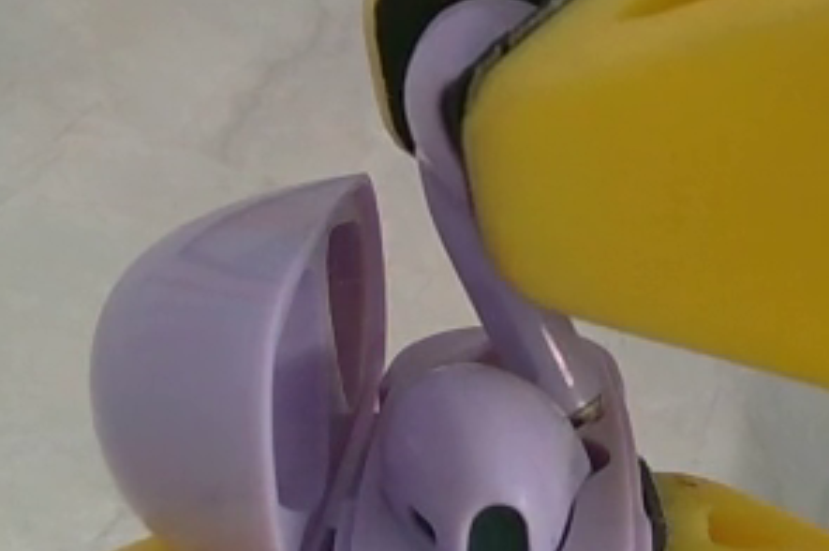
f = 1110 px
If this photo were printed on thin paper and viewed through the back against a light, would the seated earbud near (484, 462) appear to the left or right of the lid near (240, 341)?
Answer:
Left
Asked to hand over the left-hand one of the two as seen in the picture, which would you give, the lid near (240, 341) or the seated earbud near (484, 462)?
Answer:
The lid
